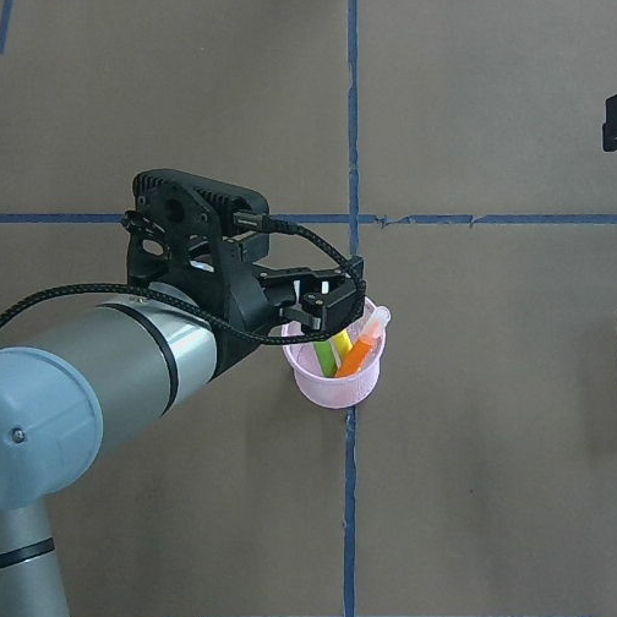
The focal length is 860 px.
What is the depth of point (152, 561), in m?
0.772
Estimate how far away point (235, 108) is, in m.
0.944
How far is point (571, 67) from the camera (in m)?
0.974
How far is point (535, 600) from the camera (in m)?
0.765
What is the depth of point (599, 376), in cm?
84.0
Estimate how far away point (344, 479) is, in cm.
79.9
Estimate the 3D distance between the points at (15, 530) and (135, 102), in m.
0.581
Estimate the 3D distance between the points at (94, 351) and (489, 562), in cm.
46.0
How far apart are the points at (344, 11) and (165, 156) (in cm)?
27.0
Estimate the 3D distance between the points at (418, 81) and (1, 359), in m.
0.655
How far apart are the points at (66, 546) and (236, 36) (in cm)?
58.0
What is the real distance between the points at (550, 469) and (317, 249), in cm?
31.8
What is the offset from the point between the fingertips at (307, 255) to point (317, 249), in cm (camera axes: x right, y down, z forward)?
-0.5, -2.2, 19.9
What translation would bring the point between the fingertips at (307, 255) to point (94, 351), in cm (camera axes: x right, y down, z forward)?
-9.4, 6.9, -23.2
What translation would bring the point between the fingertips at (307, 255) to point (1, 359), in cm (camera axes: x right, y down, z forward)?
-13.2, 7.1, -25.7
